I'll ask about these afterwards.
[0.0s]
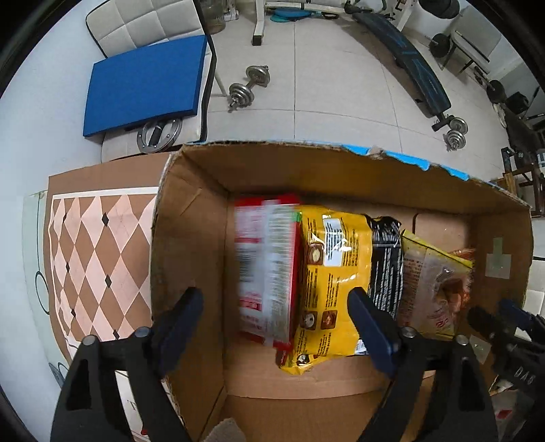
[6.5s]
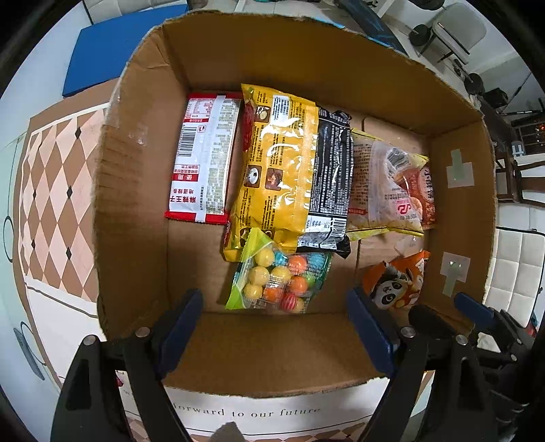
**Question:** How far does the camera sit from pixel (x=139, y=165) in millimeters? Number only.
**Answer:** 124

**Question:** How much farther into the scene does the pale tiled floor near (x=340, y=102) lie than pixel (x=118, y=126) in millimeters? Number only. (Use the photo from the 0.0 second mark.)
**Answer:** 484

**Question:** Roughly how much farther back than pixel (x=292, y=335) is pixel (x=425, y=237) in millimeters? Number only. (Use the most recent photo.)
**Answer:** 59

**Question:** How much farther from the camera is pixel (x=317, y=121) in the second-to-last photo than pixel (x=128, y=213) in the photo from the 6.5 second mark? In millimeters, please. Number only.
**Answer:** 804

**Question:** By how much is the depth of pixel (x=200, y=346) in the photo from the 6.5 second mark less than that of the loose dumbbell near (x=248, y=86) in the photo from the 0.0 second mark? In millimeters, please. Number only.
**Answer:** 738

